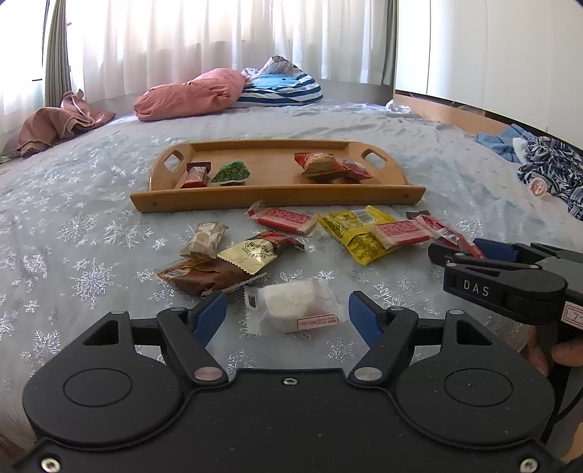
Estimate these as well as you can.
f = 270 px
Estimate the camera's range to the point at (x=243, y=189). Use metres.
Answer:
about 0.300 m
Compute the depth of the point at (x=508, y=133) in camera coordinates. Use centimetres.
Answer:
about 79.7 cm
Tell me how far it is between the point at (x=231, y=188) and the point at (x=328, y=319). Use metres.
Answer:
about 0.194 m
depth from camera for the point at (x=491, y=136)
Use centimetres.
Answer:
about 74.1 cm
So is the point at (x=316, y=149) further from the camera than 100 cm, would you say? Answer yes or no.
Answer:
no
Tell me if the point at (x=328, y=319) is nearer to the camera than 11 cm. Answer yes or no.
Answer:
no
